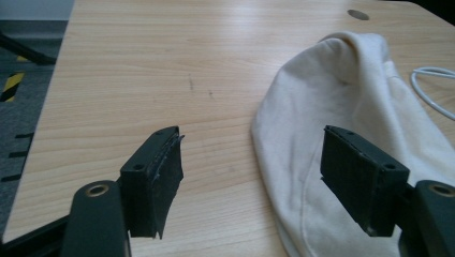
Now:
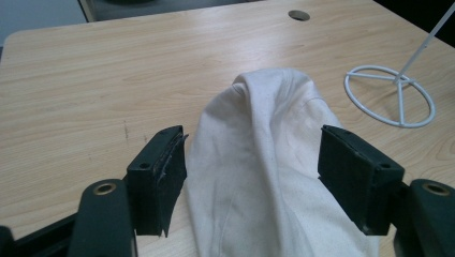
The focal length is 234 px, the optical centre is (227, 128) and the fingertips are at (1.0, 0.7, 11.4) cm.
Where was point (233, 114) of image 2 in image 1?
[317, 73]
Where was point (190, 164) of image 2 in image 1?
[262, 119]
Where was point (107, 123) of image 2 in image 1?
[172, 73]
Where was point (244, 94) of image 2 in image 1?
[339, 49]
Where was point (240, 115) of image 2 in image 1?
[325, 74]
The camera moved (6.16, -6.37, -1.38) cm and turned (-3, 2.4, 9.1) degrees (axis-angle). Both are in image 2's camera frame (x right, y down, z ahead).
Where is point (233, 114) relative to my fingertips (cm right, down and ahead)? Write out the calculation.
In image 1: (317, 73)
Lens distortion: small
Without the rotation = (317, 73) rotated by (3, -2.4, -9.1) degrees = (296, 48)
Disparity in y = 48 - 114 = -66 px
Pixels from centre = 48 - 128 = -80 px
Depth = (focal length * move down - pixels from centre * move ahead) / disparity = (234 * (-6.37) - (-80) * (-1.38)) / (-66) = (-1490.58 - 110.4) / (-66) = -1600.98 / (-66) = 24.3 cm
Right of the camera = (x - centre x) * depth / focal length = (233 - 227) * 24.3 / 234 = 0.6 cm
Down from the camera = (y - centre y) * depth / focal length = (114 - 128) * 24.3 / 234 = -1.5 cm
Offset = (right, down, depth) - fingertips = (0.6, -1.5, 24.3) - (1.0, 0.7, 11.4) = (-0.4, -2.2, 12.9) cm
If I closed now, would that point be between the fingertips? no
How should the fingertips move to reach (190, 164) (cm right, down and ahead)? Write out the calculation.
In image 1: (262, 119)
Lens distortion: small
Without the rotation = (262, 119) rotated by (3, -2.4, -9.1) degrees = (249, 102)
Disparity in y = 102 - 164 = -62 px
Pixels from centre = 102 - 128 = -26 px
Depth = (focal length * move down - pixels from centre * move ahead) / disparity = (234 * (-6.37) - (-26) * (-1.38)) / (-62) = (-1490.58 - 35.88) / (-62) = -1526.46 / (-62) = 24.6 cm
Right of the camera = (x - centre x) * depth / focal length = (190 - 227) * 24.6 / 234 = -3.9 cm
Down from the camera = (y - centre y) * depth / focal length = (164 - 128) * 24.6 / 234 = 3.8 cm
Offset = (right, down, depth) - fingertips = (-3.9, 3.8, 24.6) - (1.0, 0.7, 11.4) = (-4.9, 3.1, 13.2) cm
If I closed now, would that point be between the fingertips? no
